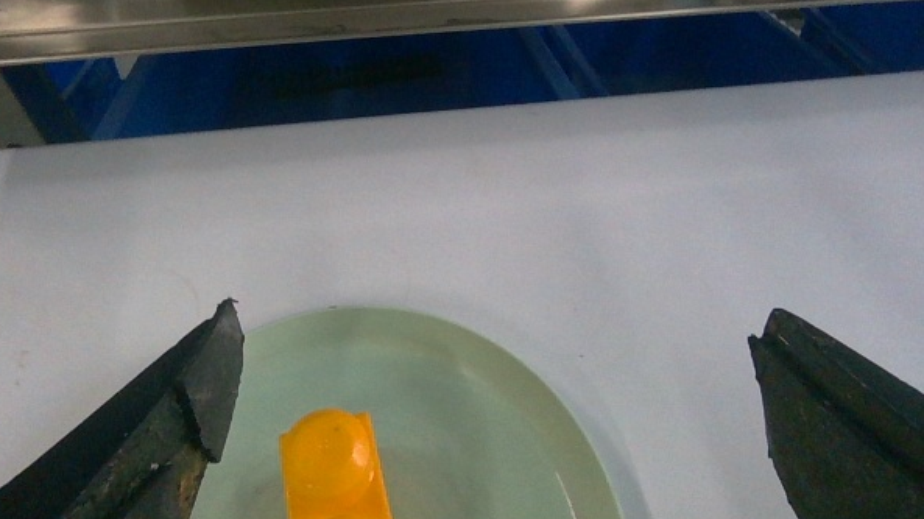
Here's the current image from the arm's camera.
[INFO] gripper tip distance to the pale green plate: 15.5 cm
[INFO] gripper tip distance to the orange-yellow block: 10.2 cm
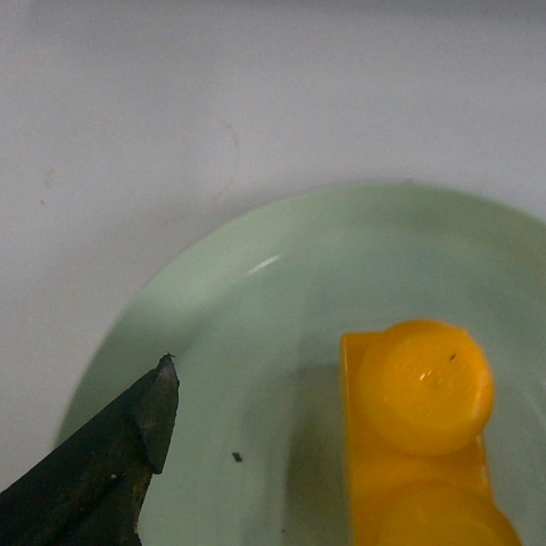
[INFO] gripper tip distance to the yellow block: 1.8 cm
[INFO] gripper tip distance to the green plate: 5.6 cm
